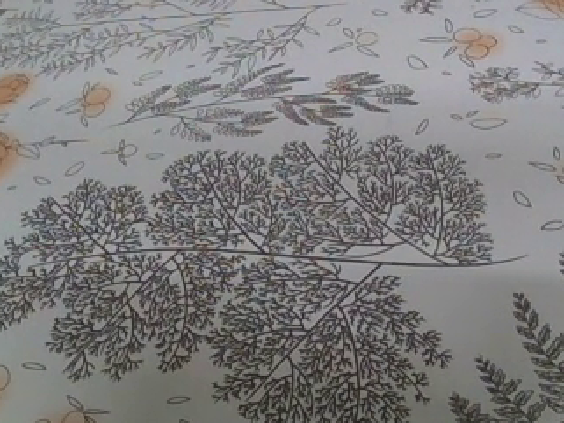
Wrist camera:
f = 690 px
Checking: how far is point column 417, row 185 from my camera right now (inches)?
Maybe 8.3 inches.
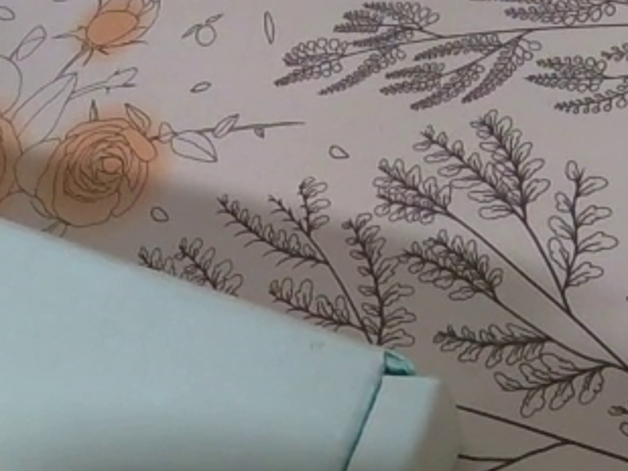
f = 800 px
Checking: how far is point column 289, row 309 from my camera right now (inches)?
Maybe 5.6 inches.
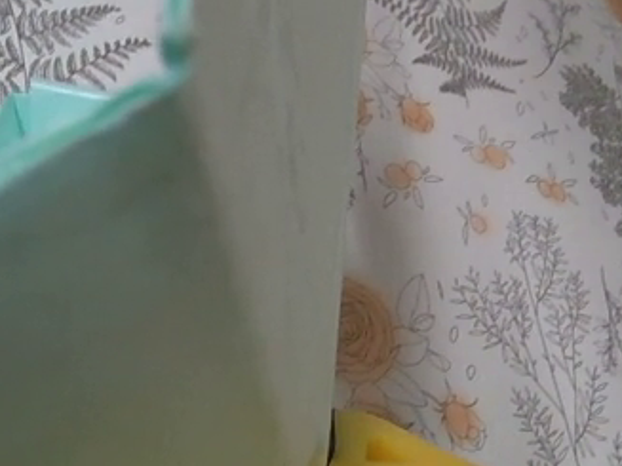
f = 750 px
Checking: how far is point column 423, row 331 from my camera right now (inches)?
Maybe 11.6 inches.
